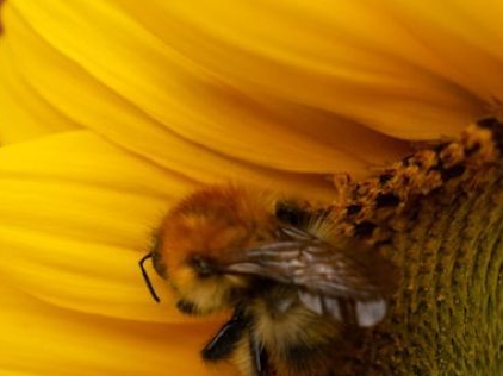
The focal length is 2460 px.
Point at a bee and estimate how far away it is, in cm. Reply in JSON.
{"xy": [266, 277], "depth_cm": 14.6}
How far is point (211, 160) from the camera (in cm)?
15.6
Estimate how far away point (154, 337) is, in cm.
16.3
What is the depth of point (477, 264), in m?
0.150
